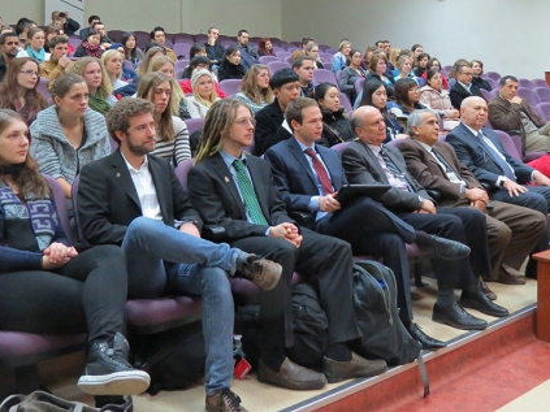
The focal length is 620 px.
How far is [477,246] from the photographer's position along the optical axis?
8.27ft

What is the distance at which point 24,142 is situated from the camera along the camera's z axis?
1.87 metres

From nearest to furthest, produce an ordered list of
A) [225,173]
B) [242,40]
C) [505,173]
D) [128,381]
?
[128,381], [225,173], [505,173], [242,40]

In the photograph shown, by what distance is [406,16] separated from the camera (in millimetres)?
10438

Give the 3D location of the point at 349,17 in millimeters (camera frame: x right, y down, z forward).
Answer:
(1383, -3517, 11533)

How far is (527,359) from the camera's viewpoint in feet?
7.54

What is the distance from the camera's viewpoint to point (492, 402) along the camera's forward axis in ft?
6.42

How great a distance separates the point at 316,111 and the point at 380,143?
1.43ft

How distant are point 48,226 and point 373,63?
442 cm

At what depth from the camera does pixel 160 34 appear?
7.15 meters

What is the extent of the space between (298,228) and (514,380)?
2.99 feet

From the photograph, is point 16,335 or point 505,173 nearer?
point 16,335

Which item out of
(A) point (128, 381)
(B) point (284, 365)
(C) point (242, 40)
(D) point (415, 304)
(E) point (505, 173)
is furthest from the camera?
(C) point (242, 40)

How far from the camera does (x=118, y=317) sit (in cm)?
159

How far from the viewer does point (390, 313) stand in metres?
2.01

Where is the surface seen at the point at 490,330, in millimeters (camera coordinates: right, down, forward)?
(809, 468, 2310)

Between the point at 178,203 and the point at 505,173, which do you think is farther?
the point at 505,173

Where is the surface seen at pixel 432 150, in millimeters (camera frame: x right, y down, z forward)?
(779, -277, 3056)

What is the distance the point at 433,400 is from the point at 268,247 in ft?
2.37

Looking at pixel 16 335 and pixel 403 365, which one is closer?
pixel 16 335

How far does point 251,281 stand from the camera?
72.7 inches

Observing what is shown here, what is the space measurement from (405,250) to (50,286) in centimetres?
123

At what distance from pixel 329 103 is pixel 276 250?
1.62 metres
